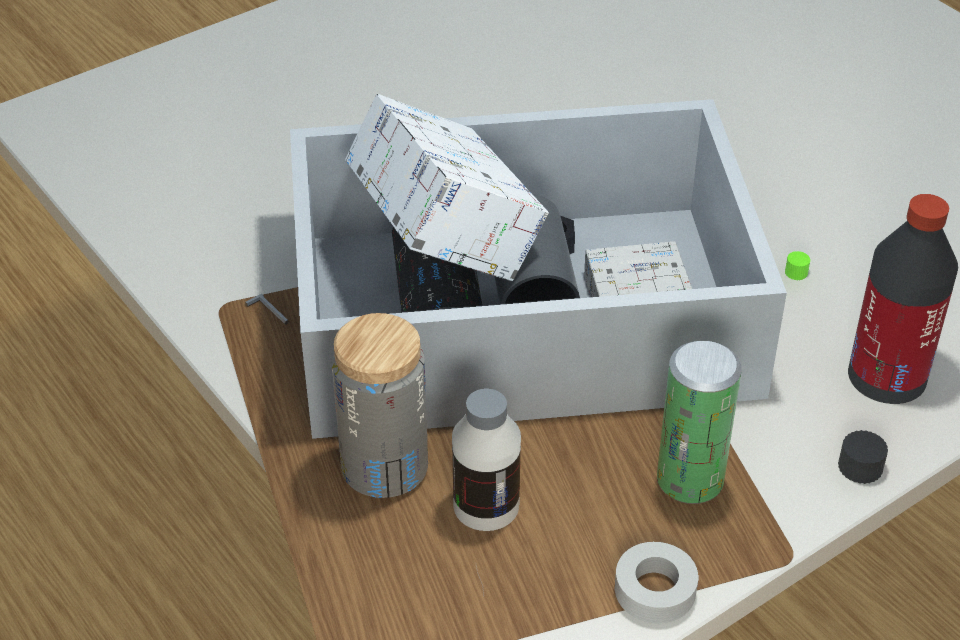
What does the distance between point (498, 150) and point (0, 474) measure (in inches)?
45.96

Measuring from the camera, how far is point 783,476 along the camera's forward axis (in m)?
1.275

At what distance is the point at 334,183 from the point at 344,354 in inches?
12.15

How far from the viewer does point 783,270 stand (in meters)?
1.454

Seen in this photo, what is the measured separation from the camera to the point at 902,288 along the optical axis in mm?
1248

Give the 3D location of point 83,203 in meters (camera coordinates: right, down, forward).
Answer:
(-0.378, -0.111, 1.525)

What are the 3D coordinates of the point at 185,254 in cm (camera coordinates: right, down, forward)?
(-27.1, -6.0, 147.1)

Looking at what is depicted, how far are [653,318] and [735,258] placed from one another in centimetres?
13.7

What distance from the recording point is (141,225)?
1501 mm

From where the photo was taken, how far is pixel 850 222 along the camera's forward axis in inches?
59.17

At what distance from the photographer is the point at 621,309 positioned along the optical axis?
4.083 feet

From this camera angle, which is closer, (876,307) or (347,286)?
(876,307)

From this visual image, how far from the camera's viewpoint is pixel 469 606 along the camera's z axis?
1.182 m

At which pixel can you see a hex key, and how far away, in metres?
(268,306), 1.413 metres

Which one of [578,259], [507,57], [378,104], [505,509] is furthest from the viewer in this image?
[507,57]

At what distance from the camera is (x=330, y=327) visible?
122.5cm

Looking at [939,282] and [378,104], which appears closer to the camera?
[939,282]

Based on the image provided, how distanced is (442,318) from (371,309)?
191 mm

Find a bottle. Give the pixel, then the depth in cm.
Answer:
(486,463), 118.0 cm
